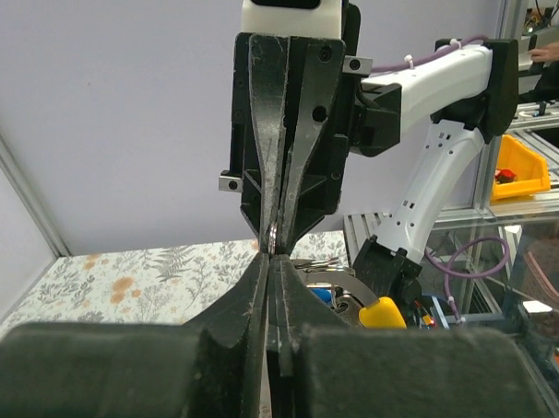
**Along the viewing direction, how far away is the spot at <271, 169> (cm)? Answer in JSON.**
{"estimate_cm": 16.9}

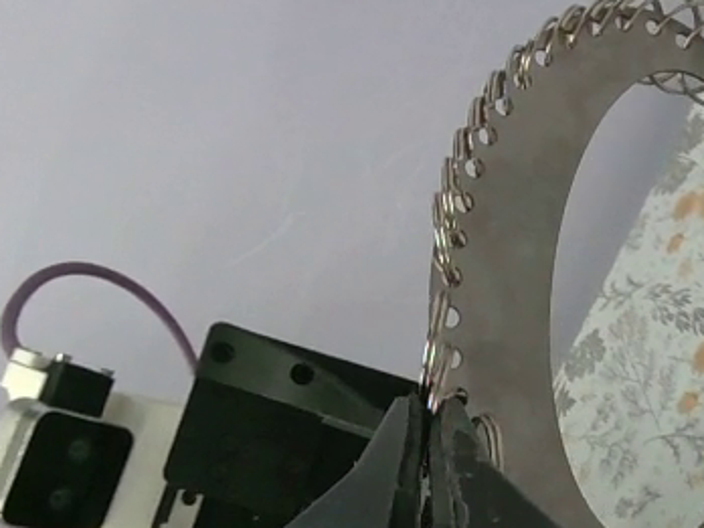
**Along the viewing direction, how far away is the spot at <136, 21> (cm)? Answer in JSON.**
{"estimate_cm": 76.3}

